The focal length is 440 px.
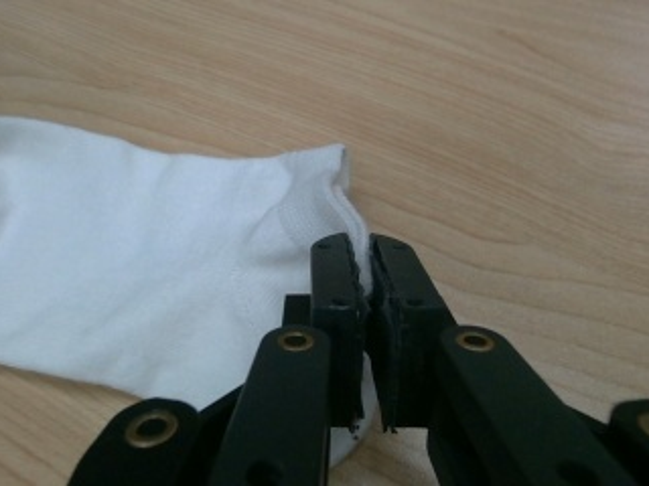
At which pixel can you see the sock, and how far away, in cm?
[94,264], 12.0 cm

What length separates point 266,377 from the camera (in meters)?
0.06

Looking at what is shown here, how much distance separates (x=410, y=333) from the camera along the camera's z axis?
2.90 inches

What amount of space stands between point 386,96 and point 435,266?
0.07 metres

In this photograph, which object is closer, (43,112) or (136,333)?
(136,333)

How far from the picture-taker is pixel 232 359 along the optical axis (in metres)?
0.10

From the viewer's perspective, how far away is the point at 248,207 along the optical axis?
128mm

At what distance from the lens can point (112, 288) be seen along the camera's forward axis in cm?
11.3

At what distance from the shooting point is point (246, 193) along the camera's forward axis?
13.1 cm

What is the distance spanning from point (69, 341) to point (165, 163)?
0.07m

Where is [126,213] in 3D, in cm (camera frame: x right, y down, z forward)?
(-5.9, -0.9, 13.1)

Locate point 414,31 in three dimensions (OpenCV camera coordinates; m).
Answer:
(0.037, -0.088, 0.182)

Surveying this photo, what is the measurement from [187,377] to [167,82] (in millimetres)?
127

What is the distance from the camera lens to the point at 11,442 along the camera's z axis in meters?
0.11

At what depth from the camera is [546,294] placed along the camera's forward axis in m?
0.12

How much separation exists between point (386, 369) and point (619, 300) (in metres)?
0.08

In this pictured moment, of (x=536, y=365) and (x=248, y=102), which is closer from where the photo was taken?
(x=536, y=365)

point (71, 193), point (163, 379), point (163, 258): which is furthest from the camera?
point (71, 193)
